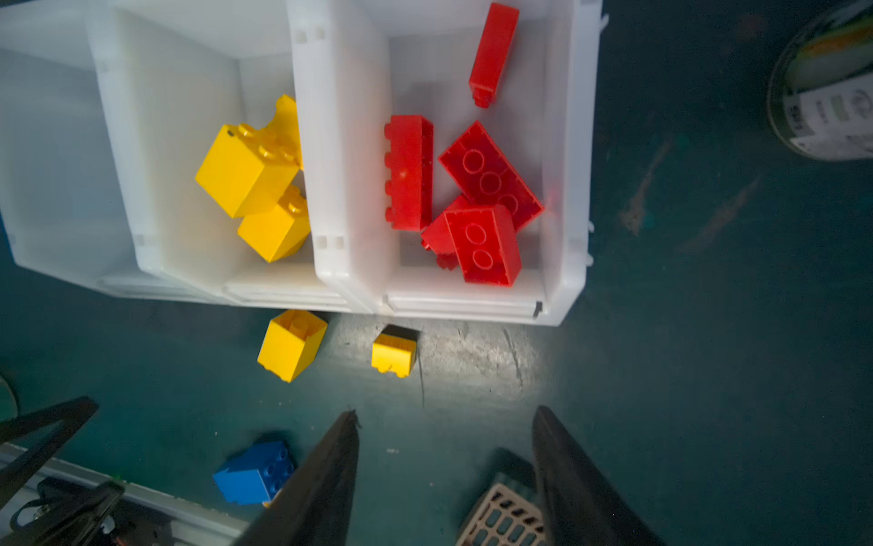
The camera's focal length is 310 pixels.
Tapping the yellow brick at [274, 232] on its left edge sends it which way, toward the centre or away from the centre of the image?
Toward the centre
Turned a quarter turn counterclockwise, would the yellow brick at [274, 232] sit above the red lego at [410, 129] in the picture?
No
